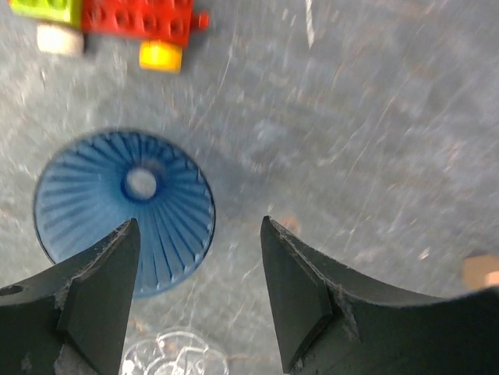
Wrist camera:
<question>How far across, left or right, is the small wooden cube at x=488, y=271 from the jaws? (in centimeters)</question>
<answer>right: 23.2</answer>
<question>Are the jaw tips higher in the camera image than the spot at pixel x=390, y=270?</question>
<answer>yes</answer>
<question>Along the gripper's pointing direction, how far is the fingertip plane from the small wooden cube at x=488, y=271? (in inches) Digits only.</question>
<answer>1.5</answer>
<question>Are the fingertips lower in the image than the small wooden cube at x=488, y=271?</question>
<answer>no</answer>
